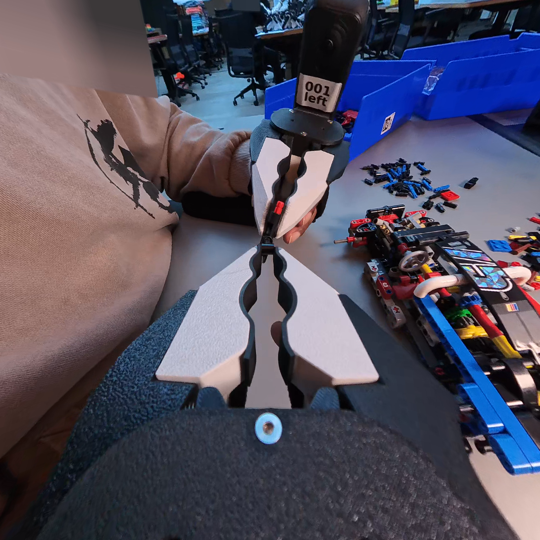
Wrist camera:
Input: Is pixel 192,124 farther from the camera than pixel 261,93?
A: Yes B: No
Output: B
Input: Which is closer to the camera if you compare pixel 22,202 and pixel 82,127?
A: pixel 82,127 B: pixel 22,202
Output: B
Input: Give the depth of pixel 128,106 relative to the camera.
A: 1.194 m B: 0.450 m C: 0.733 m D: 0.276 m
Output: D
